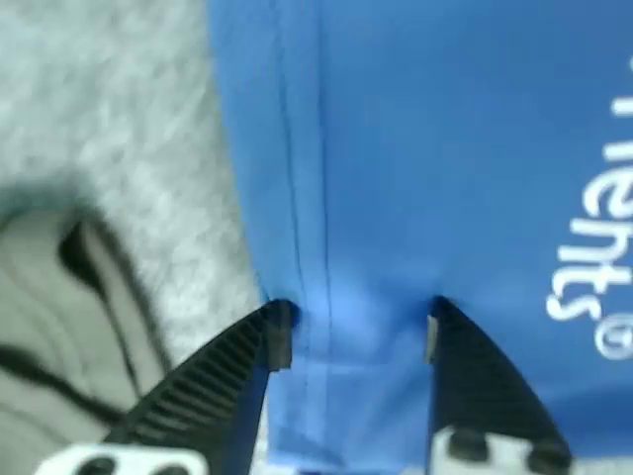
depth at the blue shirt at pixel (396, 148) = 9.7 cm
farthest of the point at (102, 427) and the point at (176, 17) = the point at (102, 427)
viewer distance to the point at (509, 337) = 12.7 cm
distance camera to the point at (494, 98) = 9.2 cm
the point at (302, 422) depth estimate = 14.7 cm
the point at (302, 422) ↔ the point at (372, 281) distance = 6.1 cm
